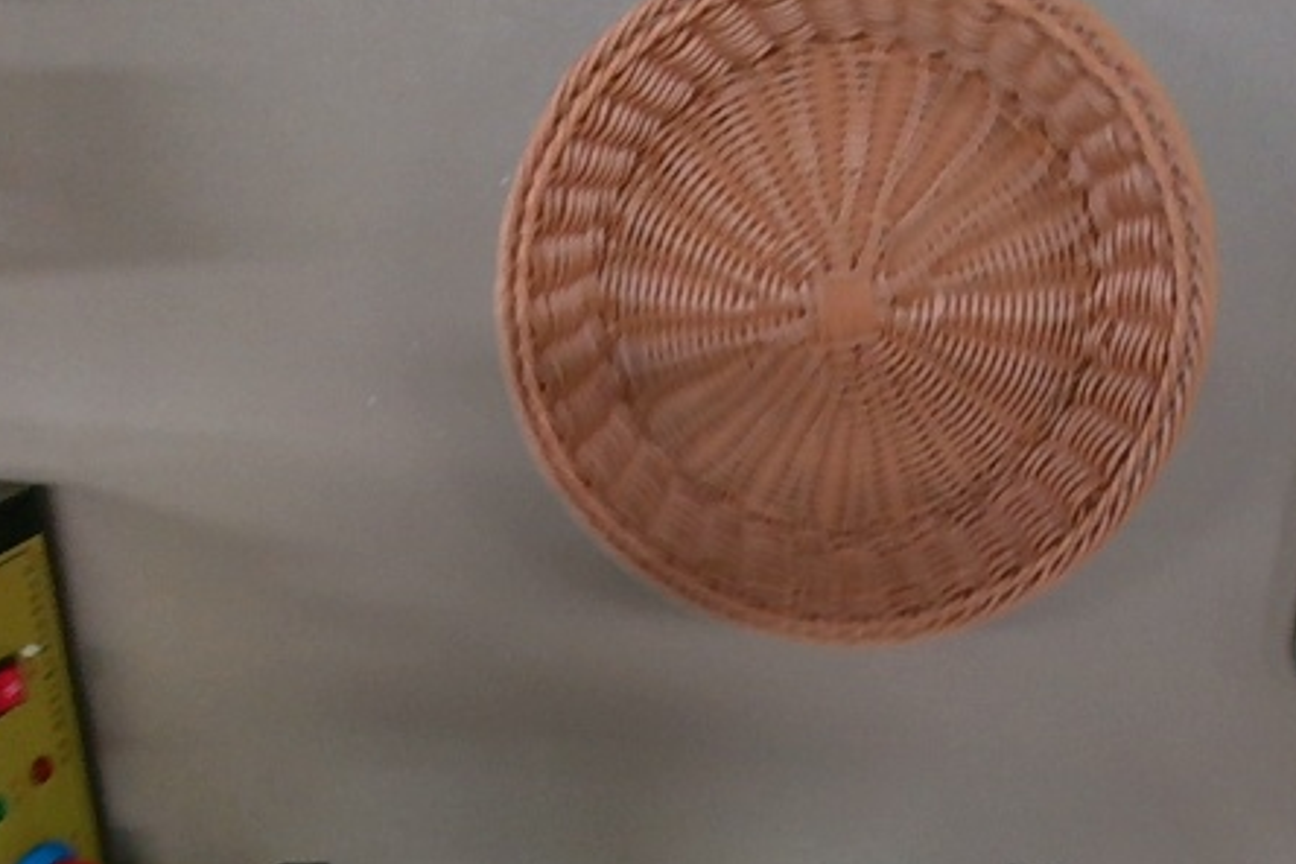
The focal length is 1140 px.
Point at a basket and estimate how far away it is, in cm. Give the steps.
Location: (856, 287)
Opposite edges: (500, 284), (1212, 284)
Size in pixels = 1212 − 500 = 712 px
Physical size ≈ 28.8 cm
Distance from the camera = focal length × physical size / size in pixels = 1140 × 28.8 / 712 = 46.1 cm
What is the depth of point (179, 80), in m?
0.50
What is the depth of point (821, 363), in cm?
51.7
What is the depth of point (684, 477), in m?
0.54
